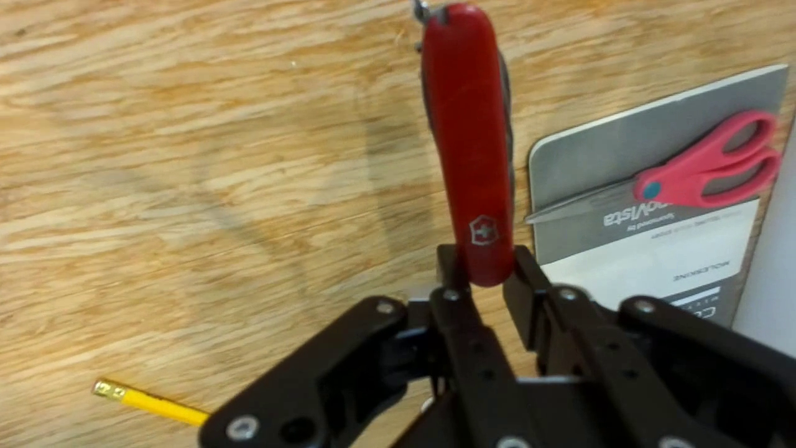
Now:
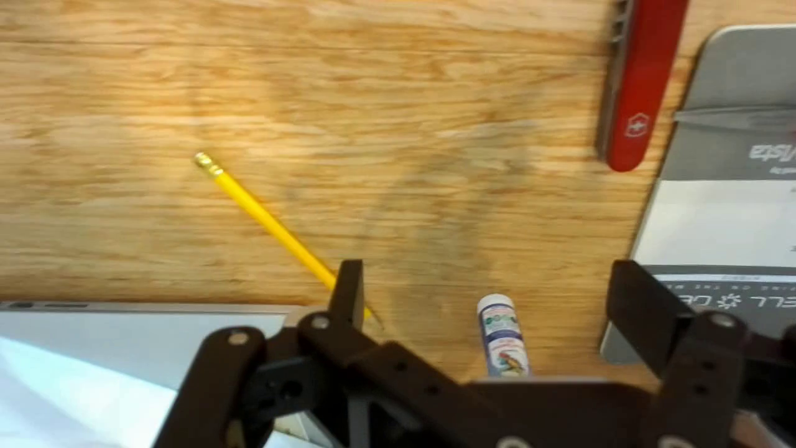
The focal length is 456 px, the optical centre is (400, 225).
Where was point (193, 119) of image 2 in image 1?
[83, 356]
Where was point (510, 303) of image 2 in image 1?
hidden
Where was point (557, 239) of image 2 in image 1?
hidden
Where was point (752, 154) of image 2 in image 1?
[606, 223]
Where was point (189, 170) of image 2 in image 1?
[93, 398]
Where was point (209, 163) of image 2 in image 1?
[109, 389]
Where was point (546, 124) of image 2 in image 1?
[420, 254]
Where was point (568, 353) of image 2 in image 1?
hidden
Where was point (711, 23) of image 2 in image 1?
[528, 139]
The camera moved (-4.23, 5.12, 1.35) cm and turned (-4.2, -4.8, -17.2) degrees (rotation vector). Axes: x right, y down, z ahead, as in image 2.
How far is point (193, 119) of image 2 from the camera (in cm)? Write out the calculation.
Match in image 1: (83, 356)
Lens distortion: small
Without the rotation = (83, 356) rotated by (4.2, 4.8, 17.2) degrees = (121, 228)
Parallax in y = 228 - 119 = 109 px
Pixels from centre = 228 - 225 = 3 px
Depth = (focal length * move down - pixels from centre * move ahead) / parallax = (456 * 5.12 - 3 * 1.35) / 109 = (2334.72 - 4.05) / 109 = 2330.67 / 109 = 21.4 cm
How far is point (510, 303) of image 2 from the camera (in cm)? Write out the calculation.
Match in image 1: hidden, so can't triangulate
Estimated depth ≈ 28.2 cm
